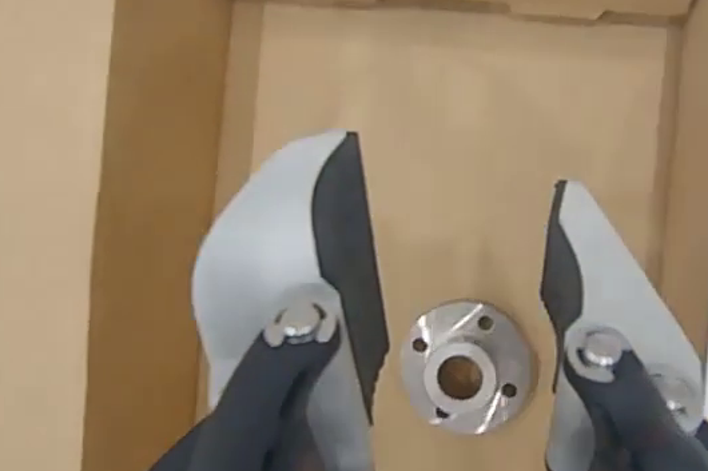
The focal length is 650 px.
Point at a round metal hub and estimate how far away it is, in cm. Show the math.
Location: (464, 351)
Edge pixels: (401, 368), (533, 368)
Size in pixels = 533 - 401 = 132 px
Real size: about 5.5 cm
Distance = focal length * real size / size in pixels = 650 * 5.5 / 132 = 27.1 cm
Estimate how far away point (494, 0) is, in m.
0.262
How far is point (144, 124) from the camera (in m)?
0.242
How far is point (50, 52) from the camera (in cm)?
23.5
